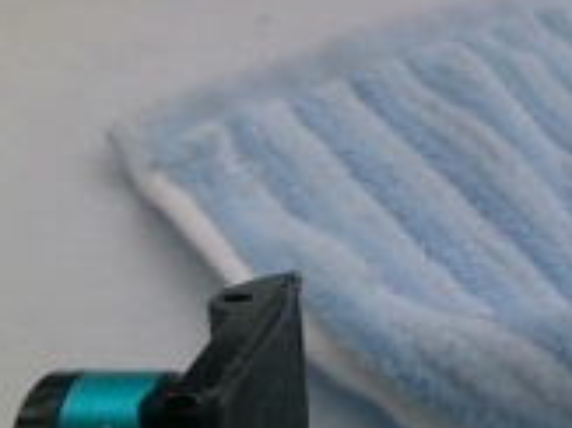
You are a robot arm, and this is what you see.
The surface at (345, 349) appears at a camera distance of 13.4 cm.
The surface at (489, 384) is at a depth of 12.0 cm.
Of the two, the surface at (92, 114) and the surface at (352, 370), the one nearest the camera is the surface at (352, 370).
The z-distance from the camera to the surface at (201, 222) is 16.5 cm.
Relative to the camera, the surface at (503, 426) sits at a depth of 12.1 cm.
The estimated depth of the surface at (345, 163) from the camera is 18.0 cm.
